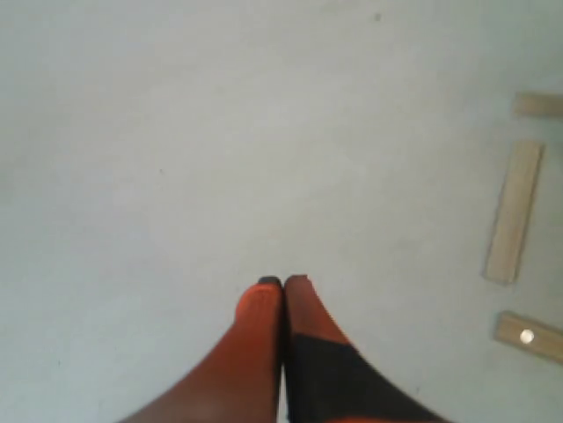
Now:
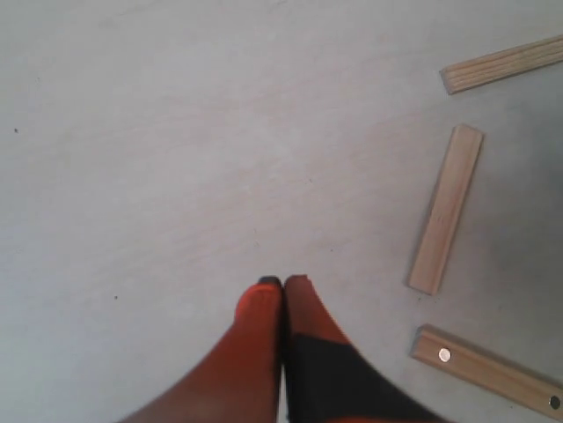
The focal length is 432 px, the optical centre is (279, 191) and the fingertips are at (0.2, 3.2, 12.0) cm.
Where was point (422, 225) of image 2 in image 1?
[494, 224]
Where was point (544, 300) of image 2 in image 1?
out of view
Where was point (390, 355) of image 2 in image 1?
[474, 337]
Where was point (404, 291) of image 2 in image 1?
[482, 281]
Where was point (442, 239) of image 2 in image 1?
[513, 235]
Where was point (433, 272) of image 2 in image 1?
[508, 265]
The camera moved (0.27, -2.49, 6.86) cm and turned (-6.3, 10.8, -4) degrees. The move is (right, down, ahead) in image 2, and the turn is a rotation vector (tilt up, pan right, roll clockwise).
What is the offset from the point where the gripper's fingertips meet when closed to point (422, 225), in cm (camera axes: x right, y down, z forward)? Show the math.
Same point in image 1: (494, 224)
Lens distortion: small
Without the rotation = (494, 224) rotated by (6.3, -10.8, 4) degrees = (399, 187)
Shift in y = 187 - 225 = -38 px
Pixels from centre = 187 - 191 = -4 px
Depth = (focal length × move down - pixels from centre × move ahead) / shift = (432 × (-2.49) - (-4) × 6.86) / (-38) = (-1075.68 - (-27.44)) / (-38) = -1048.24 / (-38) = 27.6 cm
Right of the camera = (x - centre x) × depth / focal length = (422 - 279) × 27.6 / 432 = 9.1 cm
Down from the camera = (y - centre y) × depth / focal length = (225 - 191) × 27.6 / 432 = 2.2 cm
Offset = (right, down, depth) - fingertips = (9.1, 2.2, 27.6) - (0.2, 3.2, 12.0) = (8.9, -1.0, 15.6) cm
Between the fingers? no
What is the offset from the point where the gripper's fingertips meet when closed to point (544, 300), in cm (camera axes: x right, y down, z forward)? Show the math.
Same point in image 1: out of view, so can't triangulate
Depth ≈ 28.2 cm
Right of the camera ≈ 17.1 cm
Down from the camera ≈ 7.0 cm
Offset = (right, down, depth) - fingertips = (17.1, 7.0, 28.2) - (0.2, 3.2, 12.0) = (16.9, 3.8, 16.2) cm
Between the fingers? no
